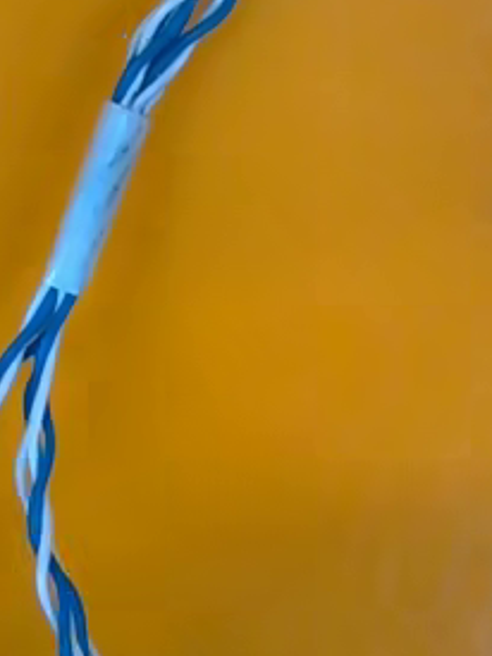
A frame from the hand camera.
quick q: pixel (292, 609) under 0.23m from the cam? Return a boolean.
true
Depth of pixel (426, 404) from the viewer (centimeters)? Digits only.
12.0
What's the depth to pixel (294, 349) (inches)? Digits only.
4.5
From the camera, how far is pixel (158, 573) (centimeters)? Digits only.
12.3
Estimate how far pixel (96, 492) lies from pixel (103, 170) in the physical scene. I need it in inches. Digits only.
1.6
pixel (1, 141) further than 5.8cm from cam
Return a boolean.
true
